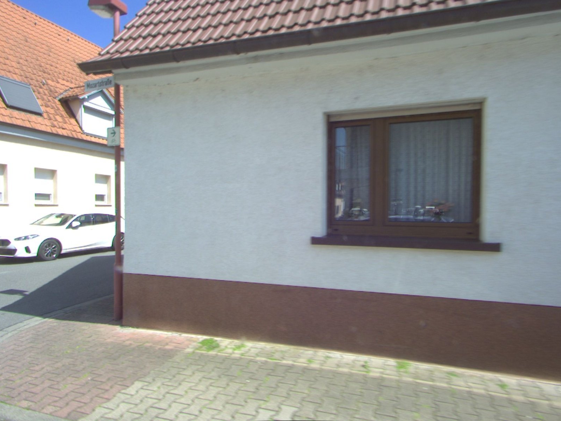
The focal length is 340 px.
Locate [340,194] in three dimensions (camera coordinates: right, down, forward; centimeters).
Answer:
(75, -19, 416)

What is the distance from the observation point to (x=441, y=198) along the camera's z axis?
3.75m

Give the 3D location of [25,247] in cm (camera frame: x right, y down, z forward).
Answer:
(-734, 103, 1025)

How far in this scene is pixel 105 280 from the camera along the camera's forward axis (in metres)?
7.61

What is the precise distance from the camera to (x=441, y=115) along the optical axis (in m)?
3.47

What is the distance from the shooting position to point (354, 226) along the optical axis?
376 centimetres

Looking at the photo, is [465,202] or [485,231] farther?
[465,202]

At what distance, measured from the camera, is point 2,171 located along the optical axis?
40.1 feet

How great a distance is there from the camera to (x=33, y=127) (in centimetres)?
1269

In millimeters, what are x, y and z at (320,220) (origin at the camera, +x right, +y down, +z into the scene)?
(447, 108, 3695)

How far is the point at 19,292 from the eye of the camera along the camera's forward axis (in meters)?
6.54

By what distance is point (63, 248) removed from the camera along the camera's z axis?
11253 mm

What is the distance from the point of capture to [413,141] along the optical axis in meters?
3.83

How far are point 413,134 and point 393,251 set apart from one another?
1320 millimetres

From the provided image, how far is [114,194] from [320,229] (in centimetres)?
1489

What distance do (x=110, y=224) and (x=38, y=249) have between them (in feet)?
8.70

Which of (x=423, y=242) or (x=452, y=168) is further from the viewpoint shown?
(x=452, y=168)

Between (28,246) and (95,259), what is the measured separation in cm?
176

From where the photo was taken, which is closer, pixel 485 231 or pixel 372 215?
pixel 485 231

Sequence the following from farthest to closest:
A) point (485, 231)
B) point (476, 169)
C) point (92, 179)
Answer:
point (92, 179)
point (476, 169)
point (485, 231)

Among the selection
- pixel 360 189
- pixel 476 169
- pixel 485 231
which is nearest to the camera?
pixel 485 231

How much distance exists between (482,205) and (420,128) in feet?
3.43

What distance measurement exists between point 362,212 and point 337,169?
555 mm
